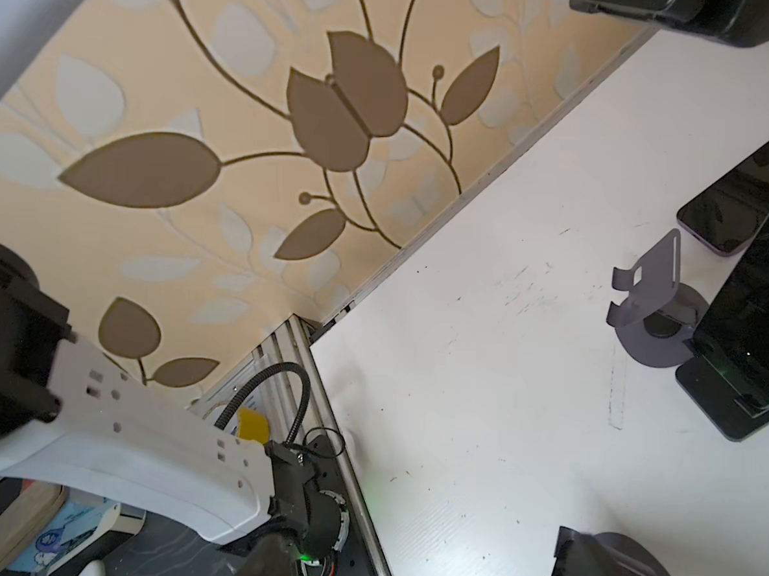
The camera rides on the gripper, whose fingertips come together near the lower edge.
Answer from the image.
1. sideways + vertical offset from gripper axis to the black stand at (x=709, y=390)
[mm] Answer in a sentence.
To line the gripper up with the black stand at (x=709, y=390) in its own frame, it should move 237 mm to the right and 130 mm down.
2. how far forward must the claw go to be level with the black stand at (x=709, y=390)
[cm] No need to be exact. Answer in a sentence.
The forward distance from the fingertips along the approach axis to the black stand at (x=709, y=390) is 24 cm.
